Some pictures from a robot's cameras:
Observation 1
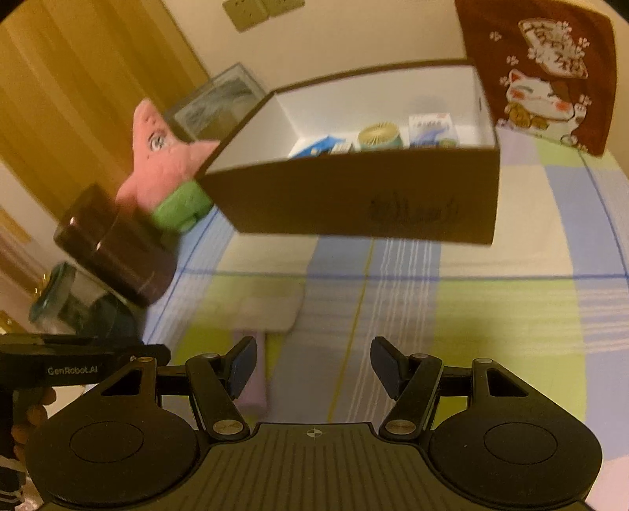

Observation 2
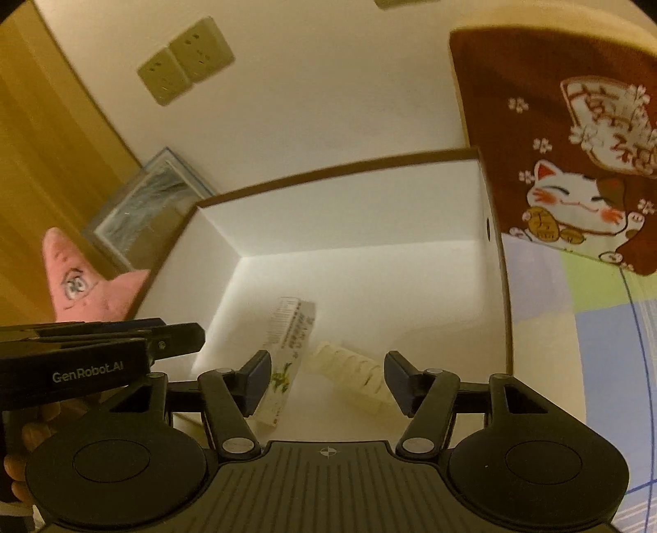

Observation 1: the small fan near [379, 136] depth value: 37.8 cm
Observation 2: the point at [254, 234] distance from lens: 39.0 cm
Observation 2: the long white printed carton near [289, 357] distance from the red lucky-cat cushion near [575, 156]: 31.7 cm
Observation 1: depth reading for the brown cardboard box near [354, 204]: 28.5 cm
